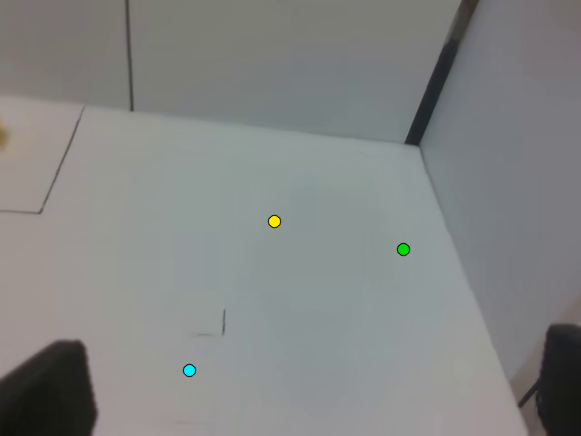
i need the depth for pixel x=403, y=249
664 mm
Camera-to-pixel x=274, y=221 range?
662 mm
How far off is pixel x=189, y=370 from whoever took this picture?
494 mm
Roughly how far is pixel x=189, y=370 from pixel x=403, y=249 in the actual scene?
299 mm
